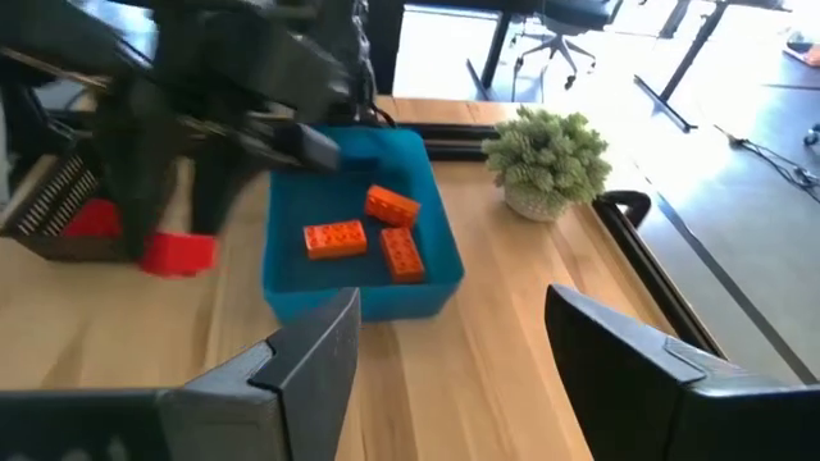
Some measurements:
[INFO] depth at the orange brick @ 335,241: 46 centimetres
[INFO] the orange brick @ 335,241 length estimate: 6 centimetres
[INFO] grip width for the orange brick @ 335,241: 4 centimetres
